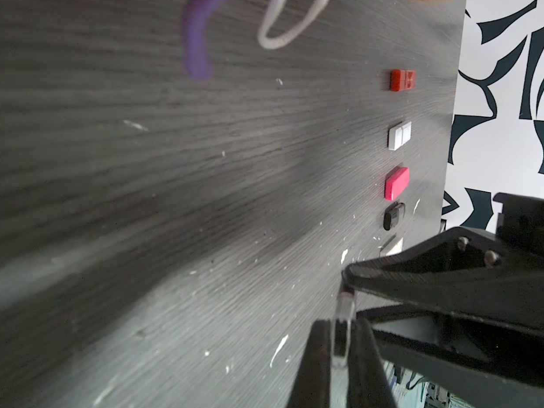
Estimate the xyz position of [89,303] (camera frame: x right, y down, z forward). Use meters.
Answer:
(-0.043, 0.022, 0.087)

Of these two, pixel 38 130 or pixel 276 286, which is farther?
pixel 276 286

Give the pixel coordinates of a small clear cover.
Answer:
(342,323)

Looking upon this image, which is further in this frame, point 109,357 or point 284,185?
point 284,185

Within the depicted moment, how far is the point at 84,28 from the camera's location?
72mm

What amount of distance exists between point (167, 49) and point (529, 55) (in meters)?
0.730

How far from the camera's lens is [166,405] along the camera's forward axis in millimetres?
114

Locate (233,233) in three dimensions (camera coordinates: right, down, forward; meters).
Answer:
(-0.013, 0.010, 0.120)

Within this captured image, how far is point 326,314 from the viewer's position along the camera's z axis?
0.205 meters

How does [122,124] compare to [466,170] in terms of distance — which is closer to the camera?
[122,124]

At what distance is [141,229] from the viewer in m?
0.092

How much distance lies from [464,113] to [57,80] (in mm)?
737

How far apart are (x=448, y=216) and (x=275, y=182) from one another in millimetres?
705

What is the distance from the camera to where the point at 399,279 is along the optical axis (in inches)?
4.20

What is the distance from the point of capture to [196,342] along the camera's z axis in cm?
11.8

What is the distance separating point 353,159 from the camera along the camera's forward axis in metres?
0.196

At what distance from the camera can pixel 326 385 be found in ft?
0.231

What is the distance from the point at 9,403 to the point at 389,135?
0.247 m
